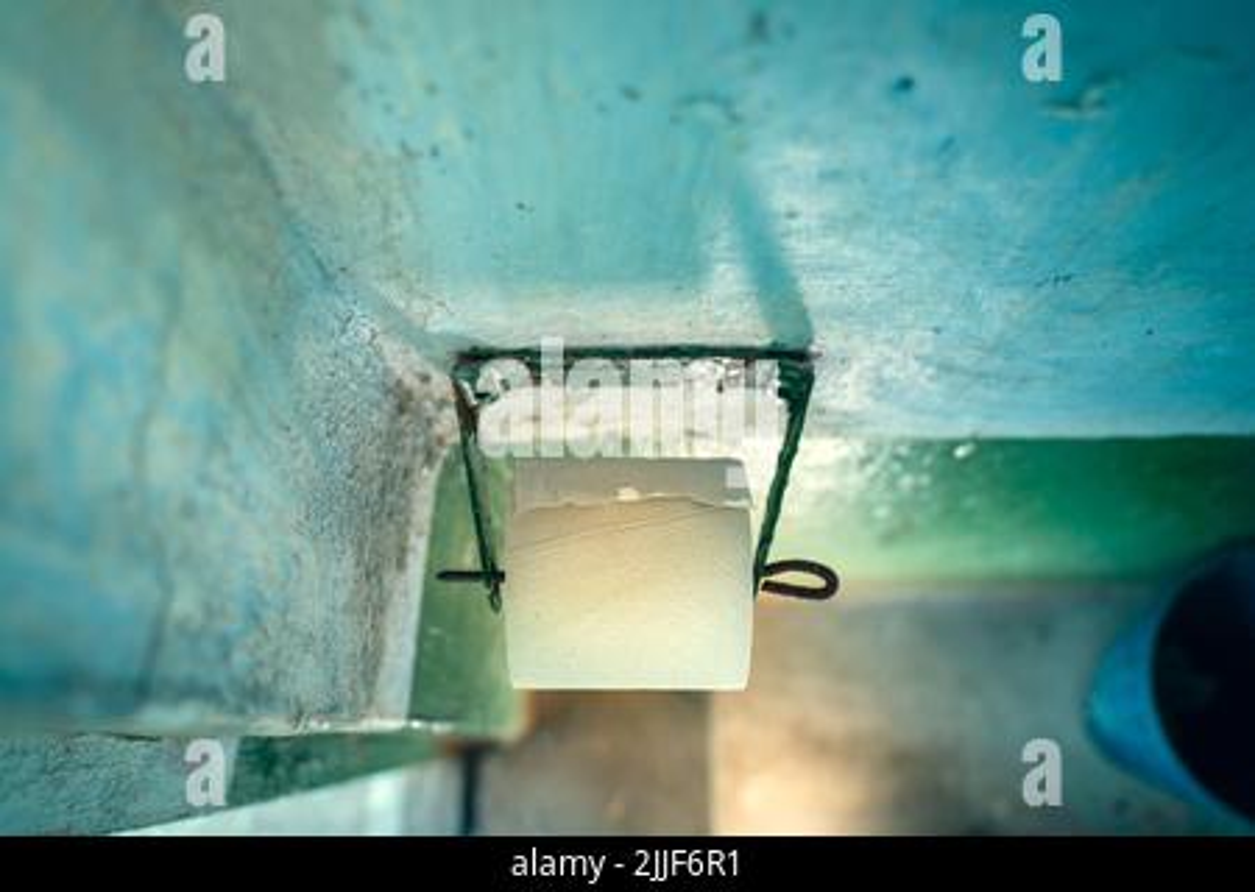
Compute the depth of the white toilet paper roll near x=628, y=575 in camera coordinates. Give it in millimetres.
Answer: 382 millimetres
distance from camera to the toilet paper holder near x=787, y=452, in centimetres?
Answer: 42.4 centimetres
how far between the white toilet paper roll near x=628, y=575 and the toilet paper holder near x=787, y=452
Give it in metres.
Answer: 0.091 metres
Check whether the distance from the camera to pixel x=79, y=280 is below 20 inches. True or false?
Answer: True
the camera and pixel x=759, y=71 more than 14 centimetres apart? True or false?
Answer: True
